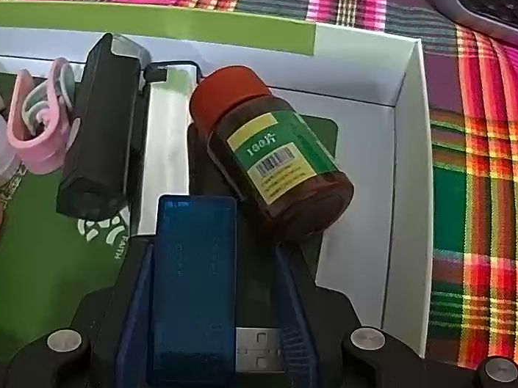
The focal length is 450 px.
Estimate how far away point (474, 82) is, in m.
0.17
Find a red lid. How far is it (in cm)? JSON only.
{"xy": [227, 87], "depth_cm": 13.9}
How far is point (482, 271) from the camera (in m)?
0.12
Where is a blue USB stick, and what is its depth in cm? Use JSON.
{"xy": [195, 269], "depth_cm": 11.2}
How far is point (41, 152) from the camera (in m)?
0.15
